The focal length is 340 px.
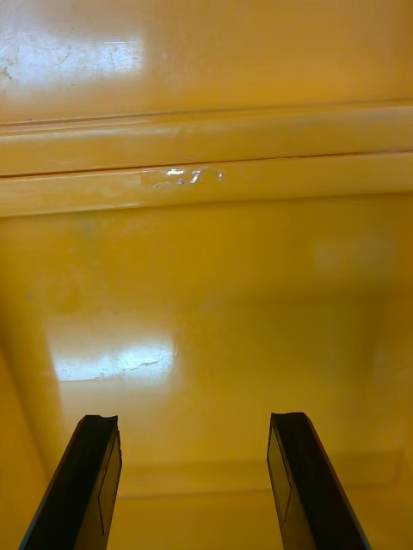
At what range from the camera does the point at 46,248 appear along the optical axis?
21.0 centimetres

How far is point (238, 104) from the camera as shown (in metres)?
0.177

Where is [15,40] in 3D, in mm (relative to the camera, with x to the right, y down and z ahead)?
(-91, -113, 167)

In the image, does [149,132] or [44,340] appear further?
[44,340]

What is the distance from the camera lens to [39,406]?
26.0cm

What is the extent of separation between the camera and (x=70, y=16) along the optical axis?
16.3 centimetres

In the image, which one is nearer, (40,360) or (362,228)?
(362,228)

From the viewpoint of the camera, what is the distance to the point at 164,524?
27.7cm

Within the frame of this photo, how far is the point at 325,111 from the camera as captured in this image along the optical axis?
0.396ft

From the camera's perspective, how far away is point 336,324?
0.751 ft

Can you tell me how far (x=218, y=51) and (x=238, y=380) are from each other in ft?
0.684

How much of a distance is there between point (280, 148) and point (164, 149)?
4.2 cm

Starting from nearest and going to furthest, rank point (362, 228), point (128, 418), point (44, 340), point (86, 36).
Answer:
point (86, 36) → point (362, 228) → point (44, 340) → point (128, 418)

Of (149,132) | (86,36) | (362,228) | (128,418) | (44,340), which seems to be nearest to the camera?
(149,132)

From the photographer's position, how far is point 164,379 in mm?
247

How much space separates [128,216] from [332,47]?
14.0 centimetres

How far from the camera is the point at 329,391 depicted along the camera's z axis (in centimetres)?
25.1

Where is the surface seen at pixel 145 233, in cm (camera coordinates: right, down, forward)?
(-3.2, -2.0, 20.6)

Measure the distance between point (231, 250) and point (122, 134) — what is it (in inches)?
4.21

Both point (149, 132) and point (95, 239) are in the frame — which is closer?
point (149, 132)

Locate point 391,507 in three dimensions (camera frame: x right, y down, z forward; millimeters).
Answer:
(161, 201, 279)

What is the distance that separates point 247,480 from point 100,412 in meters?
0.141

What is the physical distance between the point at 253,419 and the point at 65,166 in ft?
0.747
